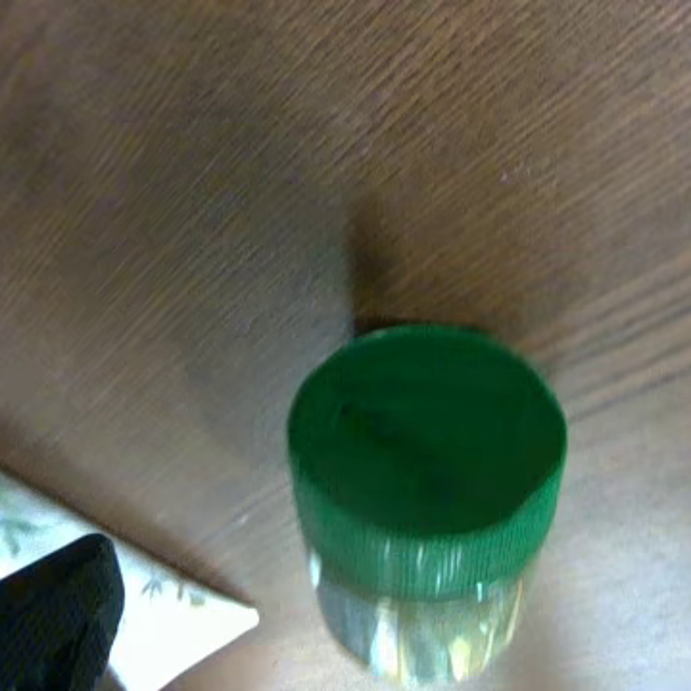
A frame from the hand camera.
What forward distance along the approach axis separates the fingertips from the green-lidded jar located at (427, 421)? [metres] 0.051 metres
